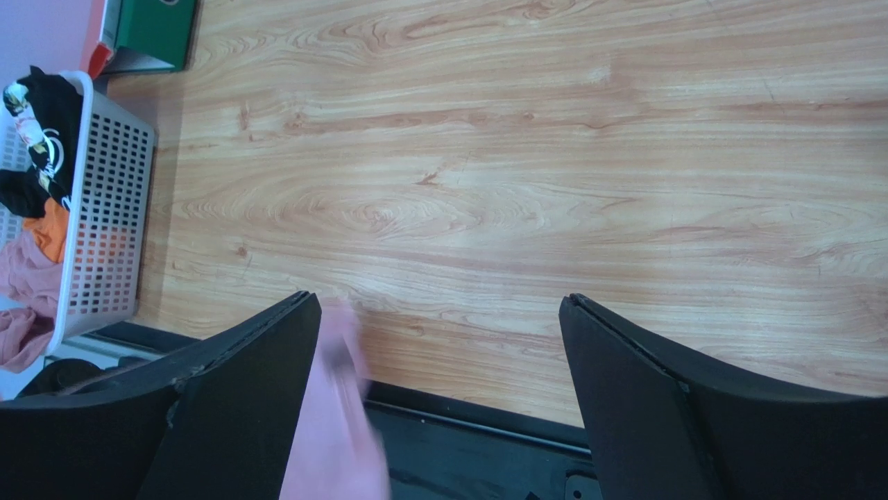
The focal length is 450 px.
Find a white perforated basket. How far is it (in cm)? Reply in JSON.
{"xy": [115, 144], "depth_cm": 57.1}
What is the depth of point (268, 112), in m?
0.543
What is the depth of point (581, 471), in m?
0.352
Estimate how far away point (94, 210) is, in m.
0.548
